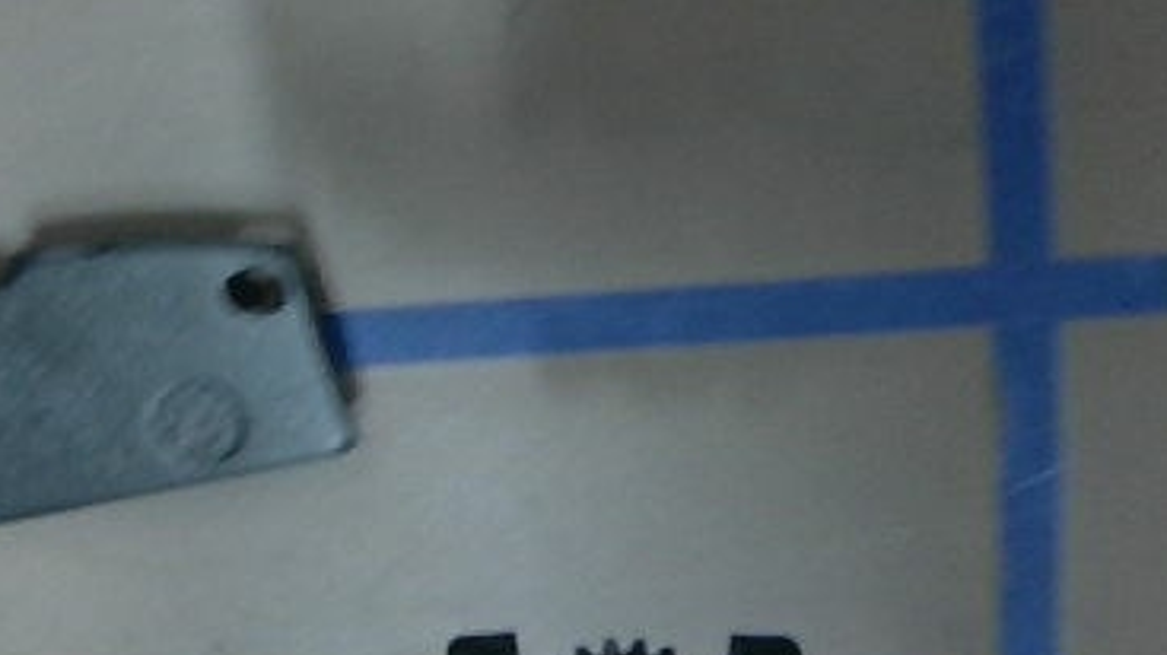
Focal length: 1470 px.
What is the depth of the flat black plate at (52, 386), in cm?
22.8
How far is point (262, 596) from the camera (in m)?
0.240
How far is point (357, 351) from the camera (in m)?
0.228
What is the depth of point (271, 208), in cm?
22.1
